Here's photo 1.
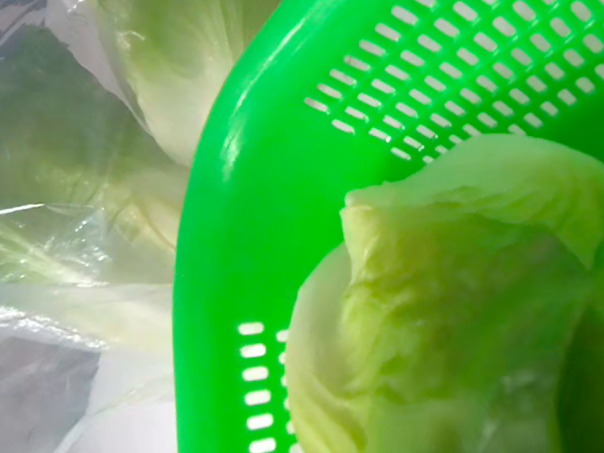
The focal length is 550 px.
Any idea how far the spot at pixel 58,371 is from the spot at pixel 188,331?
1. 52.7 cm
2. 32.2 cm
1
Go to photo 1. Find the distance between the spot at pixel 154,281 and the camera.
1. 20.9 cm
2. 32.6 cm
2
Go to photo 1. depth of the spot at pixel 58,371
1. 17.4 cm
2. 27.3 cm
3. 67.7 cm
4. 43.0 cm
3
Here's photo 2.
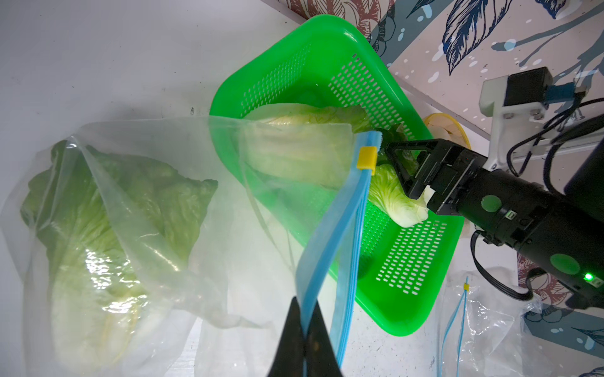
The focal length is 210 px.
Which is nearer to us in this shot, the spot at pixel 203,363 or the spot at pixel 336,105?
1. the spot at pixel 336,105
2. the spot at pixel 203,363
2
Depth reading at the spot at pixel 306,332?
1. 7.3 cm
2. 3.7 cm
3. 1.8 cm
1
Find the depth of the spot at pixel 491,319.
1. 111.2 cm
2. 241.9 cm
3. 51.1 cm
3
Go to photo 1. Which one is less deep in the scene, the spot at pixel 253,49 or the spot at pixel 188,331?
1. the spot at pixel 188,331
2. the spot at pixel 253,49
2
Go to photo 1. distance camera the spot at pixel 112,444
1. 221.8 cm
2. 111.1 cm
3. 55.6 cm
3
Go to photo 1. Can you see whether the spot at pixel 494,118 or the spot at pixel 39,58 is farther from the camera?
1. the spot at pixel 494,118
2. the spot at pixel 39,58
2
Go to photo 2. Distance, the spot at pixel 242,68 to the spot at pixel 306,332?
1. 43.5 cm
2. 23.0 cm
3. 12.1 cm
2
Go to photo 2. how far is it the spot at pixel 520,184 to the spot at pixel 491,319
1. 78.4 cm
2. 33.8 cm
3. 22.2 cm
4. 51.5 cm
4
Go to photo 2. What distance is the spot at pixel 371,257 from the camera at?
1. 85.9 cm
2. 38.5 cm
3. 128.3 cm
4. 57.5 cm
2
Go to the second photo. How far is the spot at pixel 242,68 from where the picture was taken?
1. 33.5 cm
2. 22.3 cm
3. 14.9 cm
2
